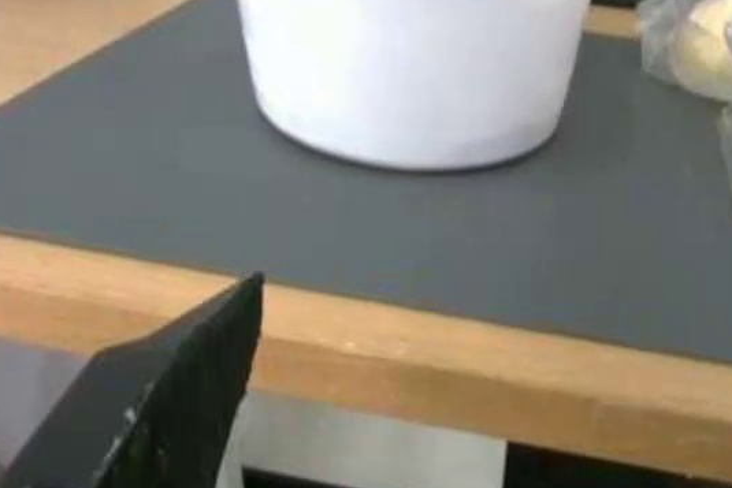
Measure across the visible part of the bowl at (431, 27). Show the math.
True size ≈ 17.7 cm
Opposite edges: (242, 23), (580, 31)
Apparent size = √((580 - 242)² + (31 - 23)²) = 338 px
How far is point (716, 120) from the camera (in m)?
0.45
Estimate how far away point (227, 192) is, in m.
0.31
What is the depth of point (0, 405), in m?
1.13
